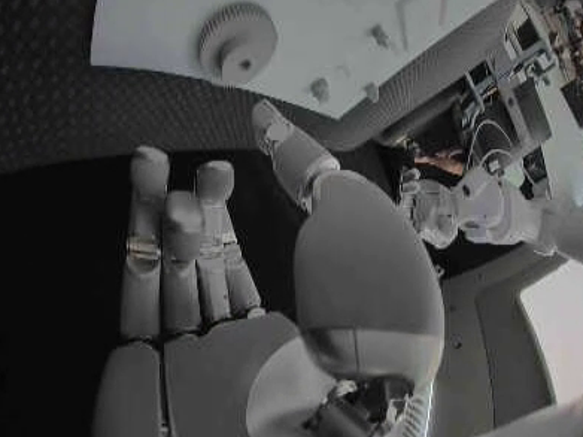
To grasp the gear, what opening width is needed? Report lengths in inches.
2.1in

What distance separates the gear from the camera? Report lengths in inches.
4.5in

